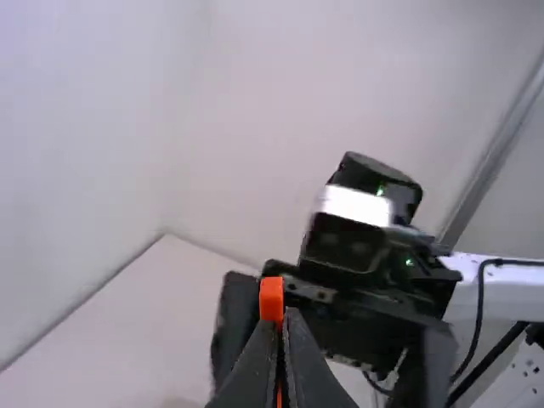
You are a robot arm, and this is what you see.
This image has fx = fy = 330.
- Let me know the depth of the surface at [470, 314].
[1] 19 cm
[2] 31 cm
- 2
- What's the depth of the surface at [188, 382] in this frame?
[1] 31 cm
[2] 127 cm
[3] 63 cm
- 3
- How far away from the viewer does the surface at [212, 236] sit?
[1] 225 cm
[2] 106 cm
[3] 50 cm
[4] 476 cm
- 2
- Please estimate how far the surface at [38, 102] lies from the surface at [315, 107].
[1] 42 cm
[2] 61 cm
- 2
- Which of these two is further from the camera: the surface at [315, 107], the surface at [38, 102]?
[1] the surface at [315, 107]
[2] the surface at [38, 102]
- 1
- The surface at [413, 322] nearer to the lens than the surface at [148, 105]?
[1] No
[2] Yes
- 2
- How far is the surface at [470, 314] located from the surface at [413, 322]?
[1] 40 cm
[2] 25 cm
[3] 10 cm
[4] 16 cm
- 4
